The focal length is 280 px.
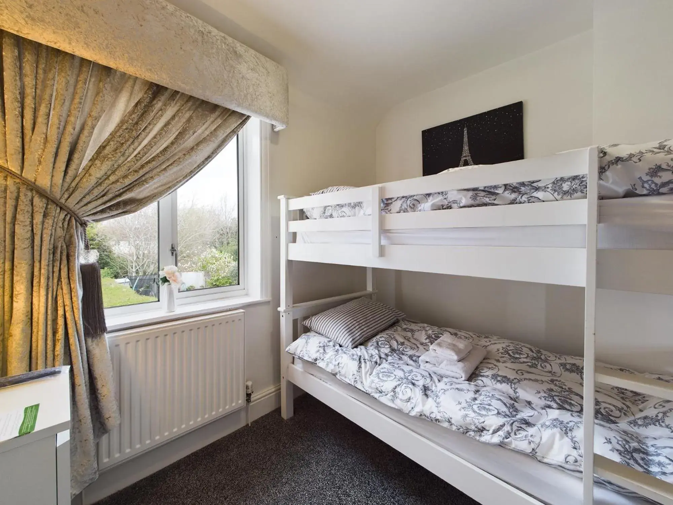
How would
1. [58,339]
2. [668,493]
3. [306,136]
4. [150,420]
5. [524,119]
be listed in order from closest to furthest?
[668,493] < [58,339] < [150,420] < [524,119] < [306,136]

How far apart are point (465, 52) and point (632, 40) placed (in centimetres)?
81

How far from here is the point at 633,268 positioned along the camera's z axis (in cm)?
78

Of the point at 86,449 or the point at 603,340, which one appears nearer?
the point at 86,449

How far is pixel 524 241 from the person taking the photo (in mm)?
961

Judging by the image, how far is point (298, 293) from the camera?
2.23 m

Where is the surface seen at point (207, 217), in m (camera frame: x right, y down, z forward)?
(-0.88, -0.24, 1.91)

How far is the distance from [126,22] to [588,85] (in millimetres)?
2438

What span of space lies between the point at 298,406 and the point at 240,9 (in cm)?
251

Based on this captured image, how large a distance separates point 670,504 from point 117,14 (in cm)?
241

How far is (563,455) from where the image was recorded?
84 cm

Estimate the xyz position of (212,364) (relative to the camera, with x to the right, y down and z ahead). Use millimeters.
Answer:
(-741, 669, 1682)

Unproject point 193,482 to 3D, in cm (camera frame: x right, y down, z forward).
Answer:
(-74, 119, 145)

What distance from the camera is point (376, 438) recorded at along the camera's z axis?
179cm

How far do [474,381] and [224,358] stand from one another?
140 centimetres

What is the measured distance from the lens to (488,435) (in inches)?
37.9

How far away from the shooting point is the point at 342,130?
2555mm

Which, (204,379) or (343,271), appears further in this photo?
(343,271)

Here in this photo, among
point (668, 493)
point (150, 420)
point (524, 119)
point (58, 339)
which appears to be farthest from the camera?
point (524, 119)

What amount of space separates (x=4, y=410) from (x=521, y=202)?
1.67 m

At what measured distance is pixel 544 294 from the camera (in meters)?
1.83

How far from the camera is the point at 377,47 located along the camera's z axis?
1.77 metres
